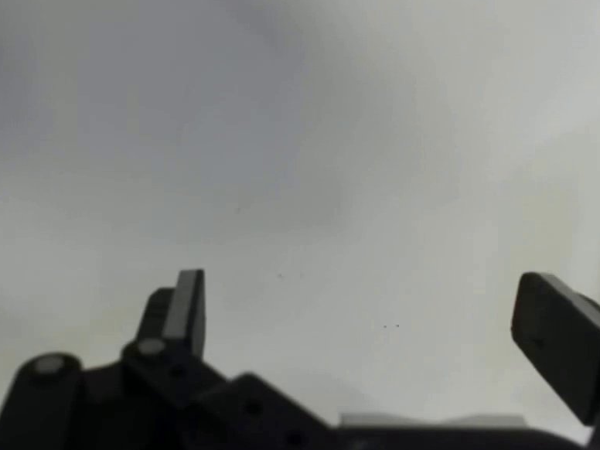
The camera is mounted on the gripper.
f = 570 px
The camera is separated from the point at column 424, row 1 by twenty centimetres.
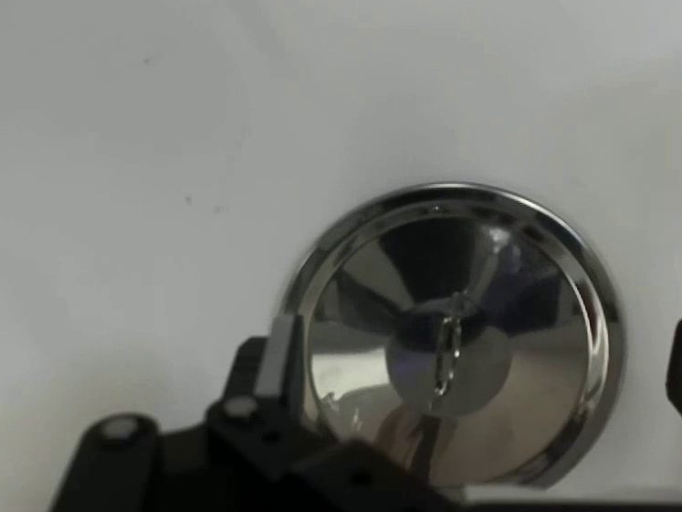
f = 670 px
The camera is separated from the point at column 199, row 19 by nineteen centimetres.
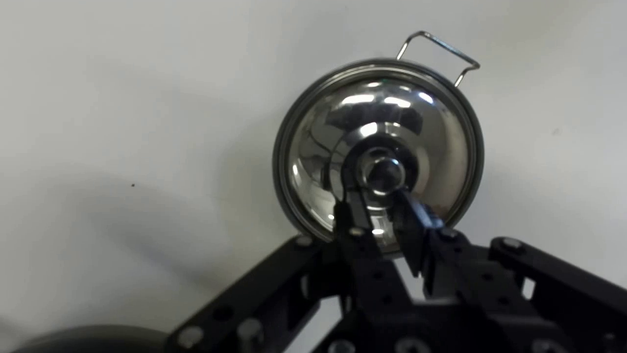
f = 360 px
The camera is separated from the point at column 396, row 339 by seven centimetres.
